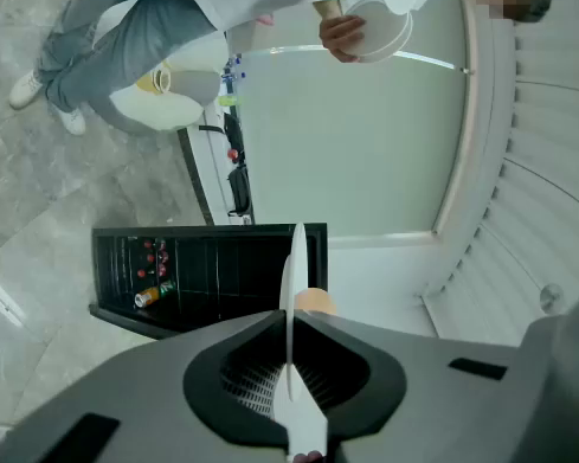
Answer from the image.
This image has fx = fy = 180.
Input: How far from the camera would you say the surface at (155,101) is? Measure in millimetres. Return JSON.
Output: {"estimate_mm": 664}
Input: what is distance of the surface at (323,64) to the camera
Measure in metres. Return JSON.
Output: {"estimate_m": 1.007}
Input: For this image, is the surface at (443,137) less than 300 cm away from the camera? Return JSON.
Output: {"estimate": true}
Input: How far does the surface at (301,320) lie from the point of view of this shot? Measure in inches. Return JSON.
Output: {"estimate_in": 3.8}
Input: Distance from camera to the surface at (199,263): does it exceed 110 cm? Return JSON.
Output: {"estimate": false}
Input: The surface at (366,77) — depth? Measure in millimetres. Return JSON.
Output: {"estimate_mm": 1033}
